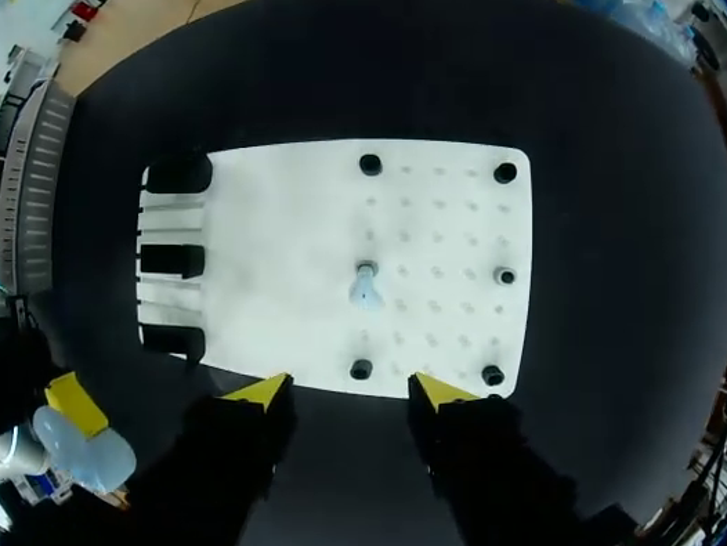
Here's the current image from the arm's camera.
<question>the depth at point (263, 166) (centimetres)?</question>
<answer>Around 17.5 cm.</answer>
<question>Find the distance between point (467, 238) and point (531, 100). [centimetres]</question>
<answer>Around 11.3 cm.</answer>
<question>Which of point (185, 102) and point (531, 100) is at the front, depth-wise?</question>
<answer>Point (531, 100).</answer>
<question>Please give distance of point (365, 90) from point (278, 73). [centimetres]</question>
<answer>Around 7.1 cm.</answer>
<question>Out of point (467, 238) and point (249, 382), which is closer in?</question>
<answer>Point (467, 238).</answer>
